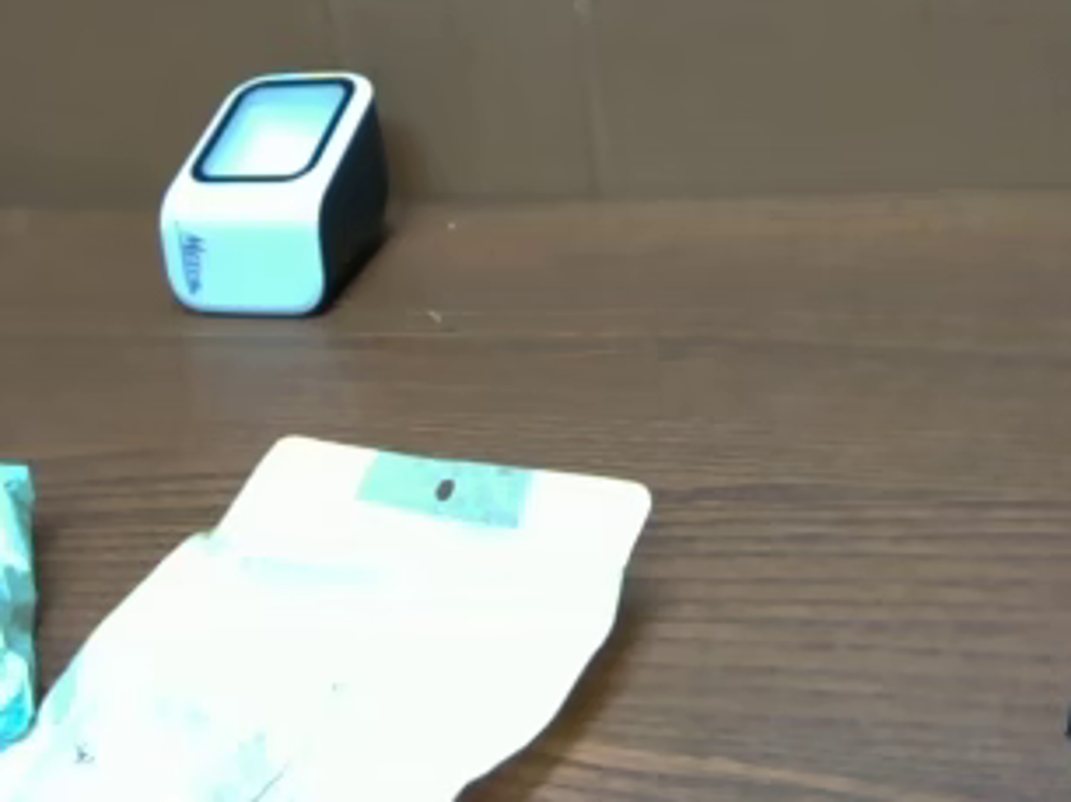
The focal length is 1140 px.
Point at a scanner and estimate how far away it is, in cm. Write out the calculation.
Pixel: (278, 187)
Edge pixels: (166, 196), (386, 196)
Size in the image = 386 − 166 = 220 px
Physical size ≈ 11.3 cm
Depth = focal length × physical size / size in the image = 1140 × 11.3 / 220 = 58.6 cm
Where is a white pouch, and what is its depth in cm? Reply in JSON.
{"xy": [302, 684], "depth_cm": 31.5}
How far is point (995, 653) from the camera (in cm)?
32.2
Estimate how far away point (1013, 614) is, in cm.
33.4
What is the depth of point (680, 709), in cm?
31.8
